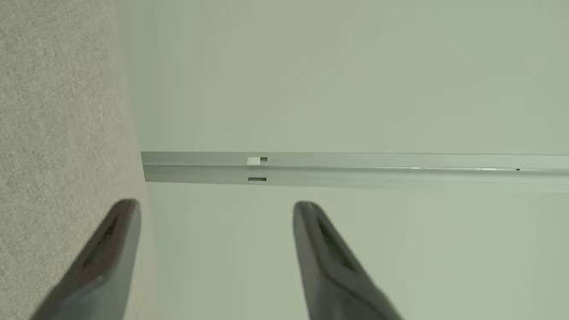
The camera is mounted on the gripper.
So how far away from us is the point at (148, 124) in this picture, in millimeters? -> 733 mm
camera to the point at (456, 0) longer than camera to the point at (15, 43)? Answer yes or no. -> yes
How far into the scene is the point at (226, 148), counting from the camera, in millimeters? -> 765 mm
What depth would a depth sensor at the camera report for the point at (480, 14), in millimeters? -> 683 mm
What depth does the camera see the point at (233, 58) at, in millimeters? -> 689 mm
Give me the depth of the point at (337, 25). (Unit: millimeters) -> 678 mm
